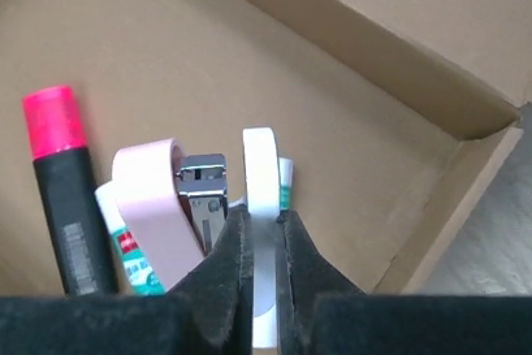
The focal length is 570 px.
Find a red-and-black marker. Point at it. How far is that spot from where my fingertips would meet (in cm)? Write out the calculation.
Where the fingertips would meet: at (267, 209), depth ~ 14.8 cm
Red-and-black marker: at (55, 128), depth ~ 26.9 cm
Ahead = object depth - fingertip depth = 26.9 - 14.8 = 12.1 cm
Right of the fingertips ~ -10.3 cm
Down from the fingertips ~ -1.7 cm
Total distance = sqrt(ahead**2 + right**2 + down**2) = sqrt(12.1**2 + (-10.3)**2 + (-1.7)**2) = 16.0 cm
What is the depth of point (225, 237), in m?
0.12
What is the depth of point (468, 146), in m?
0.25
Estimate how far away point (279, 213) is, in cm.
13.9
